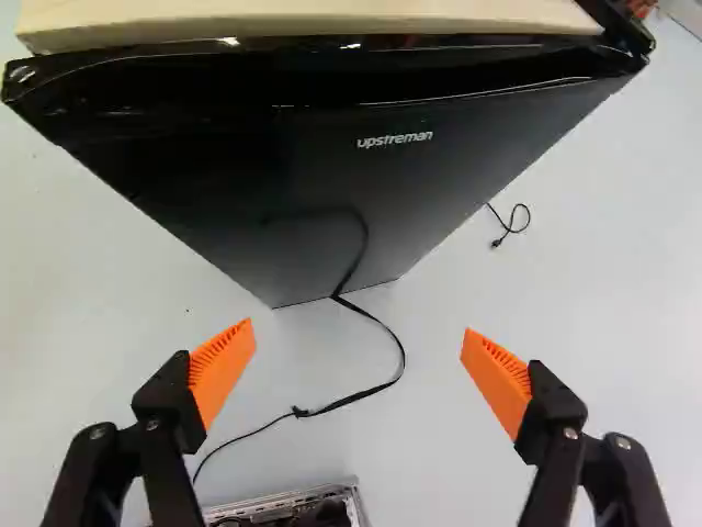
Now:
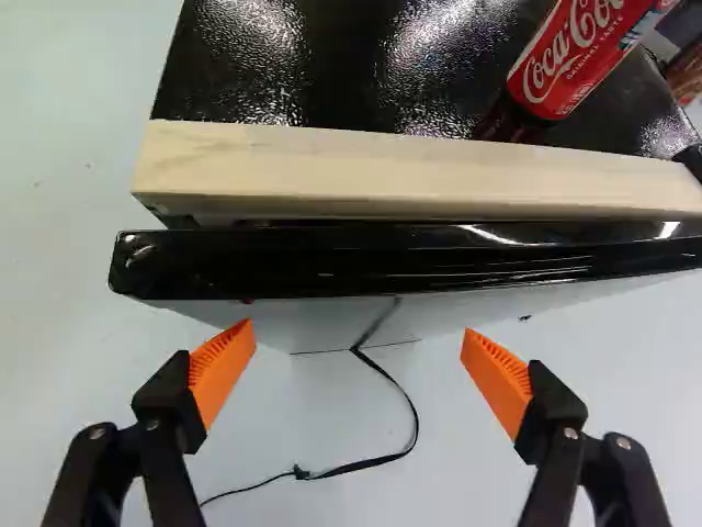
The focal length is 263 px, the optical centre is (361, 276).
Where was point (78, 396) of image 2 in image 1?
[70, 377]
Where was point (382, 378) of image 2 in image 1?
[365, 319]
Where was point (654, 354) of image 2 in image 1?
[621, 263]
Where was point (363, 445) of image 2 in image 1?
[355, 379]
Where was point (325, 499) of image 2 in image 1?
[325, 431]
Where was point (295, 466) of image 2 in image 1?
[294, 407]
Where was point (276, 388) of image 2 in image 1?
[264, 340]
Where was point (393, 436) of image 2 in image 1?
[381, 367]
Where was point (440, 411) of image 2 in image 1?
[423, 340]
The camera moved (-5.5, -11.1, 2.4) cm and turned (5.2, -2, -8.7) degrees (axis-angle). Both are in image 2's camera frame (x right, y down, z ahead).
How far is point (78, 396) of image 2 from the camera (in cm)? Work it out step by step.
Match in image 1: (70, 377)
Lens distortion: too large to triangulate
Depth: about 71.8 cm
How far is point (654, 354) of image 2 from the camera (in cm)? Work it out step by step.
Match in image 1: (621, 263)
Lens distortion: too large to triangulate
Depth: about 110.7 cm
